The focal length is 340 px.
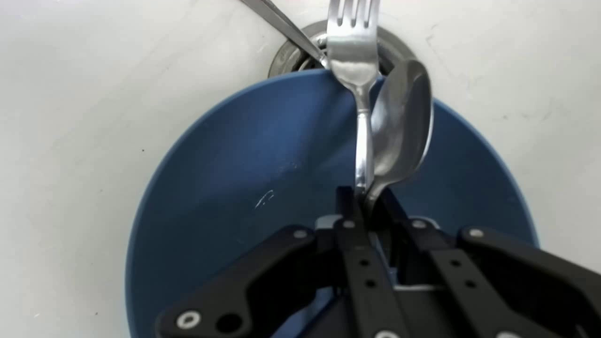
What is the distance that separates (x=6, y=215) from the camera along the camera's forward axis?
191mm

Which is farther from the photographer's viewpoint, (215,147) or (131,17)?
(131,17)

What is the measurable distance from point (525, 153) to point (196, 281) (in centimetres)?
22.1

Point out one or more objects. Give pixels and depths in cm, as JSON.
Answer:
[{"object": "silver fork", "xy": [353, 58], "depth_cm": 16.8}, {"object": "white sink", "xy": [71, 141], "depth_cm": 20.3}, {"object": "blue bowl", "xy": [225, 178], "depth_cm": 17.9}]

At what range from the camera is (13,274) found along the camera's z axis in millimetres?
185

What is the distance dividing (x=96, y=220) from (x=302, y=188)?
4.70 inches

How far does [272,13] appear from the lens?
23.6 cm

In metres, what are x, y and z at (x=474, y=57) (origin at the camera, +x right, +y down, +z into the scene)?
(0.121, -0.080, 0.242)

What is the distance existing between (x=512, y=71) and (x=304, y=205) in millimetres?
175

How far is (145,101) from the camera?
213 millimetres

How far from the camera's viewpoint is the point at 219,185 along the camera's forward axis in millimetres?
178

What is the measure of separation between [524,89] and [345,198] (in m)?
0.17

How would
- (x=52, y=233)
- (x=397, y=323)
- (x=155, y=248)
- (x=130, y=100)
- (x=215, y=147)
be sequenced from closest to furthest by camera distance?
1. (x=397, y=323)
2. (x=155, y=248)
3. (x=215, y=147)
4. (x=52, y=233)
5. (x=130, y=100)

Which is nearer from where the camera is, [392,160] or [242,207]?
[392,160]

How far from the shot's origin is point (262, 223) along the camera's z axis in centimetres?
20.3

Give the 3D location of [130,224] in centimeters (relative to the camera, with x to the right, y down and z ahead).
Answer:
(-9.9, 3.0, 19.8)

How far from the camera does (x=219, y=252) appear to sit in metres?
0.19

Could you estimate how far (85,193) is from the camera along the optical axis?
0.649ft
